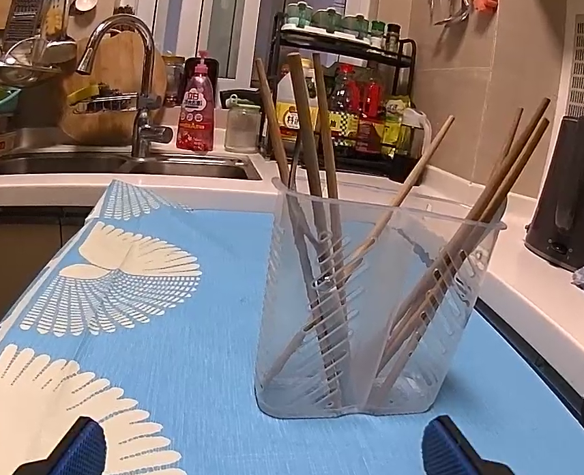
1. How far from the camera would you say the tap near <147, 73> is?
Approximately 98.2 cm.
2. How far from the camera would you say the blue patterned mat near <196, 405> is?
Approximately 26.3 cm.
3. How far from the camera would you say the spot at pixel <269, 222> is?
Approximately 65.2 cm.
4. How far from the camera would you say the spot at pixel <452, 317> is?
Approximately 27.5 cm.
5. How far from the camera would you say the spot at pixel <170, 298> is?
Approximately 39.6 cm.
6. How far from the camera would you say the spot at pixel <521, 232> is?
Approximately 76.3 cm.
